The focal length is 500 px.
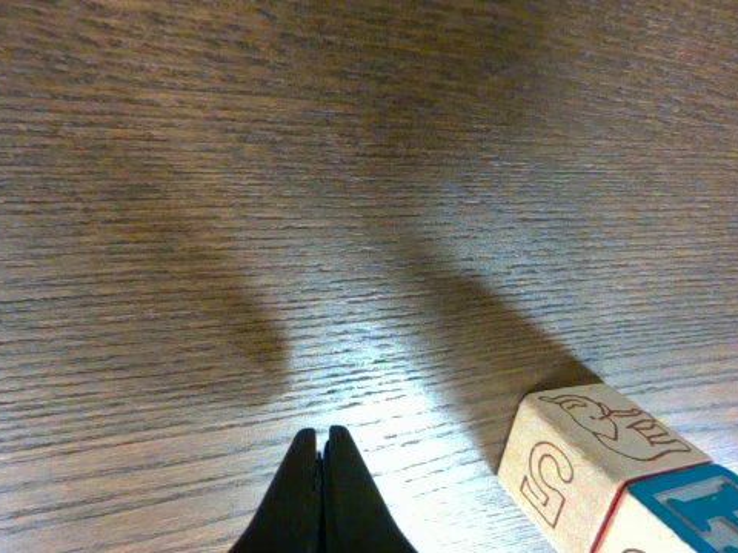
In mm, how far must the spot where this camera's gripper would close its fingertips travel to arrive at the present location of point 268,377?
18

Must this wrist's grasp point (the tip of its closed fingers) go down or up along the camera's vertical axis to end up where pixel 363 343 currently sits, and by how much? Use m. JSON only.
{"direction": "up", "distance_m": 0.020}

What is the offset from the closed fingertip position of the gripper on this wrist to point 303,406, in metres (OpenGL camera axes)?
(-0.005, 0.006, -0.011)

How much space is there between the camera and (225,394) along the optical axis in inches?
3.82

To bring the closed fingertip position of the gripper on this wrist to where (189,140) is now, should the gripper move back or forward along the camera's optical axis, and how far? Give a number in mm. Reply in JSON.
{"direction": "back", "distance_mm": 19}

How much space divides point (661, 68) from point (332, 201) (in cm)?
7.4

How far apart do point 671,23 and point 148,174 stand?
4.07 inches

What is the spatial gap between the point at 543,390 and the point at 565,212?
5.0 centimetres

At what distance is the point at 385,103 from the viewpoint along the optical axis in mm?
86

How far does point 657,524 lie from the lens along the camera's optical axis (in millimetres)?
101

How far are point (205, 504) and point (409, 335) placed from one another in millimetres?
58

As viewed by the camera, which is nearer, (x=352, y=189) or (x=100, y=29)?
(x=100, y=29)

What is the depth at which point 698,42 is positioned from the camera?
107mm

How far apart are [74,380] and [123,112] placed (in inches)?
1.86

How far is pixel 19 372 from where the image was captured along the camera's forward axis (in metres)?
0.079

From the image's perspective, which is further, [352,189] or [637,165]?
[637,165]

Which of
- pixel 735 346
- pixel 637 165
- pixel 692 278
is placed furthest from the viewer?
pixel 735 346

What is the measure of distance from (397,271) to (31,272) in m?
0.065

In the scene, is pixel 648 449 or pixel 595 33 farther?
pixel 648 449

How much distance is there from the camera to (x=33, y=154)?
0.068 meters

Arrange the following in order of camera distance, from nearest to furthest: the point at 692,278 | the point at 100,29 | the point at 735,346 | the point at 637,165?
1. the point at 100,29
2. the point at 637,165
3. the point at 692,278
4. the point at 735,346

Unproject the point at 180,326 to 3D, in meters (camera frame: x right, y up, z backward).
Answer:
(-0.034, -0.009, -0.088)

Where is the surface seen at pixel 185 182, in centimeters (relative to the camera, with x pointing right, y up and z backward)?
(-3.0, 1.5, -7.8)

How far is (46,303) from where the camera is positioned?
7.7 centimetres

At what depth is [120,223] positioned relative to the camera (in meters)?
0.077

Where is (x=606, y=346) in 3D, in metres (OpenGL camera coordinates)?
(0.062, -0.019, -0.137)

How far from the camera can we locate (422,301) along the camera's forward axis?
4.20 inches
